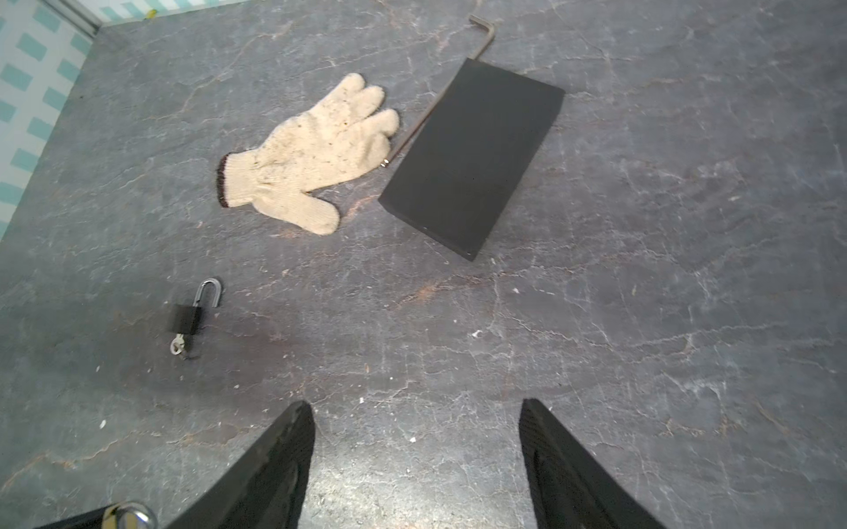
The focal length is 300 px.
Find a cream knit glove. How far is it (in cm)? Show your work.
Pixel: (327, 146)
Edges: (256, 209), (397, 115)
Span in pixels = √((397 - 256)² + (209 - 115)²) = 169 px
Real span ≈ 18.4 cm
Depth = focal length × real span / span in pixels = 300 × 18.4 / 169 = 32.7 cm
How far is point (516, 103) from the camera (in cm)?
26.1
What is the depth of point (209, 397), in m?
0.30
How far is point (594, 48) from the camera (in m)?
0.28
